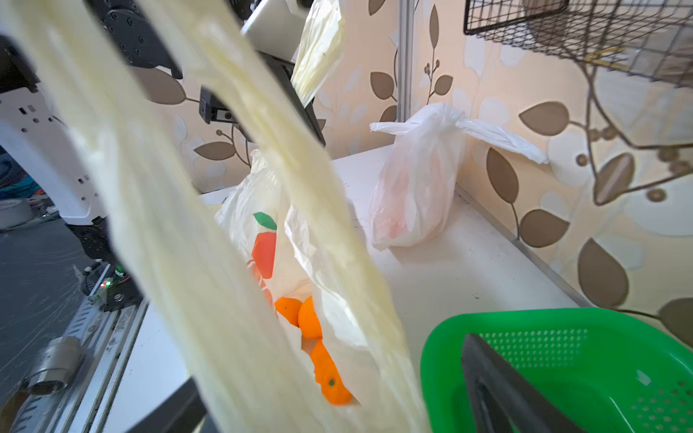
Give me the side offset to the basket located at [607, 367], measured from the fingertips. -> Close to 30.0 cm to the right.
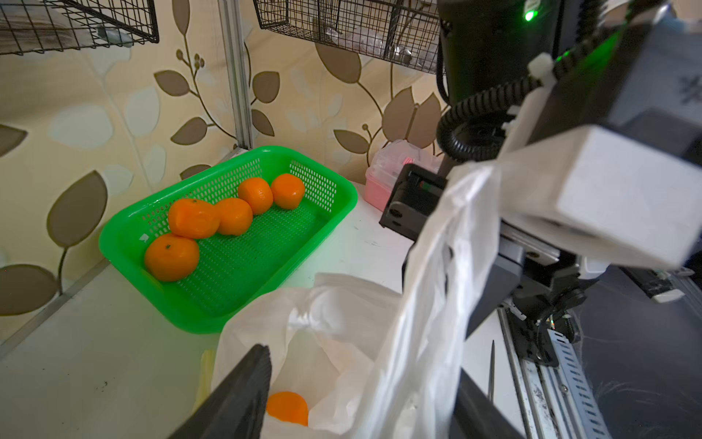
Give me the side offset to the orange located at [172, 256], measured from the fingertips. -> Close to 28.0 cm to the left.
